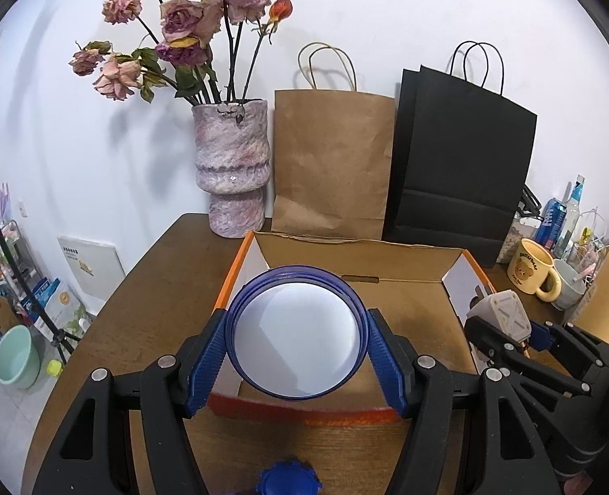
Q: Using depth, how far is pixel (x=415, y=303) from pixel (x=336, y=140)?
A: About 0.276 m
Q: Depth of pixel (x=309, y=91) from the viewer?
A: About 0.345 m
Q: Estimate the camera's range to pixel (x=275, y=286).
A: About 0.120 m
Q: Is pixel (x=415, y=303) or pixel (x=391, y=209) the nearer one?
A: Pixel (x=415, y=303)
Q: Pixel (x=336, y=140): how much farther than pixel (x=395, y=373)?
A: About 0.303 m
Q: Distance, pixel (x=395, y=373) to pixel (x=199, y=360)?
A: About 0.064 m
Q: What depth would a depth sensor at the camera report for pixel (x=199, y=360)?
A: About 0.072 m
